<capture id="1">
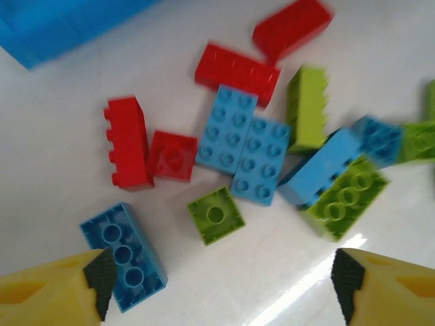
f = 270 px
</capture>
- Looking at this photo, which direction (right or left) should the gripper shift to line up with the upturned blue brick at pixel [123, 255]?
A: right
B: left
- B
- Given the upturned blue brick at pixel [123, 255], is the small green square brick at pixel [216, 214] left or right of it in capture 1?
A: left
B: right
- B
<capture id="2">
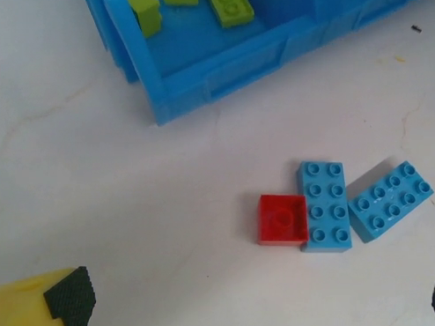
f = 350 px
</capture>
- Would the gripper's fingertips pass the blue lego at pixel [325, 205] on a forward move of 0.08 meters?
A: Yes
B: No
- B
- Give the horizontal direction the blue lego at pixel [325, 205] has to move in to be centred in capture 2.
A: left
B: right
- A
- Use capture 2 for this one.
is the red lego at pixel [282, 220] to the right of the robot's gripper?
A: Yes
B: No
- A
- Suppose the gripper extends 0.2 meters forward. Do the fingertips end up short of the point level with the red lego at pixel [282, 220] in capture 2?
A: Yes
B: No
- B
